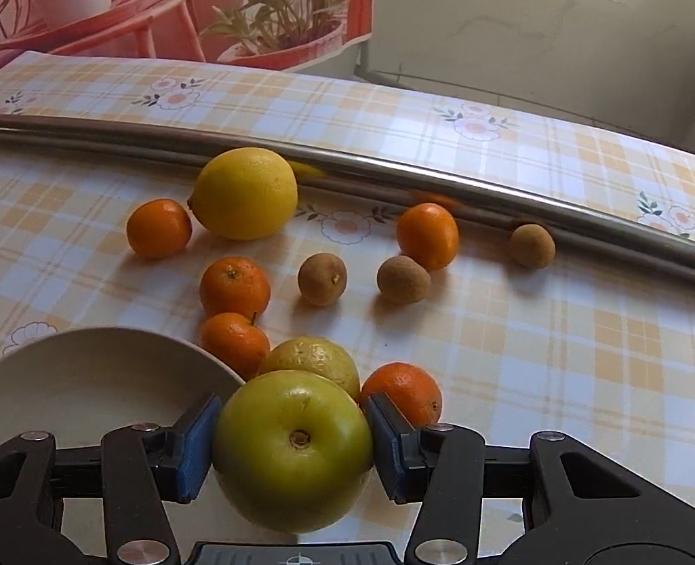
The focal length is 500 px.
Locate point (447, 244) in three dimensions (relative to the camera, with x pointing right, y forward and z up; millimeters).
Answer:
(57, 284, 21)

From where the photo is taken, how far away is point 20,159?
37.4 centimetres

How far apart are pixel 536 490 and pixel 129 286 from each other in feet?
0.886

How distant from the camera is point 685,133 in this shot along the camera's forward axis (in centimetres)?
123.5

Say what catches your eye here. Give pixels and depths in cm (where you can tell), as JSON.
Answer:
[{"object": "small yellowish citrus", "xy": [312, 361]}, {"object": "green apple", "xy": [292, 455], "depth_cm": 11.0}]

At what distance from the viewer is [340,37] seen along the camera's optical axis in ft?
3.608

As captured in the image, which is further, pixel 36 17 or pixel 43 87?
pixel 36 17

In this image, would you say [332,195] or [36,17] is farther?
[36,17]

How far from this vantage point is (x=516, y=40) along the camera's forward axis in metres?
1.227

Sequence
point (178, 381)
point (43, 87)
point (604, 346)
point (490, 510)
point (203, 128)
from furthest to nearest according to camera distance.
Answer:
1. point (43, 87)
2. point (203, 128)
3. point (604, 346)
4. point (178, 381)
5. point (490, 510)

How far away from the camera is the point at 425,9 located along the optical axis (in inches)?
48.35

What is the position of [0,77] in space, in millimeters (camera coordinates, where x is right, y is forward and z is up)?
(-435, 495, 266)

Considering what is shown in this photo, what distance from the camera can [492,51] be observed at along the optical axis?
1.271 meters

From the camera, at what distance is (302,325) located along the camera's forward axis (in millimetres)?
276

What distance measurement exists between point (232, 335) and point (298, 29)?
957 millimetres

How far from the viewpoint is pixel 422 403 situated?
0.213m

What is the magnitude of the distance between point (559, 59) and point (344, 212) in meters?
1.222

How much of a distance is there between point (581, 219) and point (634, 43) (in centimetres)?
120.7
